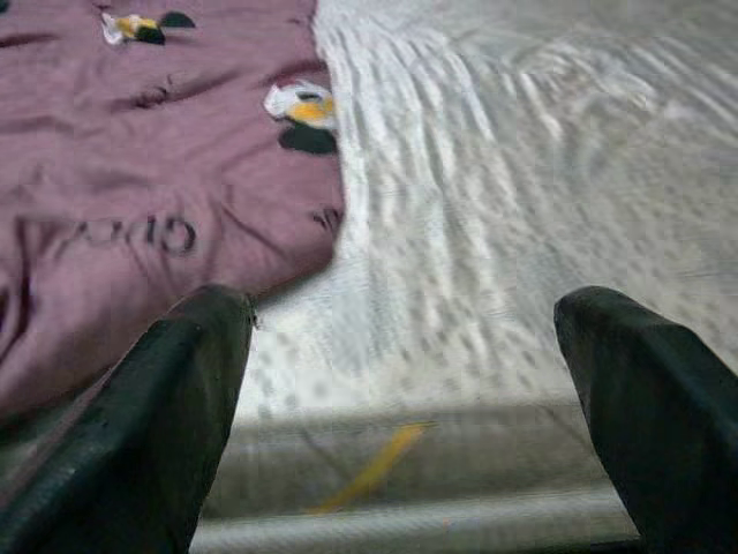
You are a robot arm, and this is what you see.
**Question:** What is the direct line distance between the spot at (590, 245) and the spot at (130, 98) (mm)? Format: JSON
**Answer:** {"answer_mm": 466}

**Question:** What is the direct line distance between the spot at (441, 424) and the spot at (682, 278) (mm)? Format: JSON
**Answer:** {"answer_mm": 227}

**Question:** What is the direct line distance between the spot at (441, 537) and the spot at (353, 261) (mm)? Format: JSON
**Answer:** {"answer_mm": 200}

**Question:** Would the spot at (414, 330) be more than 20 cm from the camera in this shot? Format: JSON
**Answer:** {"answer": true}

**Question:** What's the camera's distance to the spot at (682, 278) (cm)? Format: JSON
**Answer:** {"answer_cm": 35.4}

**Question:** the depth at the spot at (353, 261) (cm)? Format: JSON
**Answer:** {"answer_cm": 36.7}

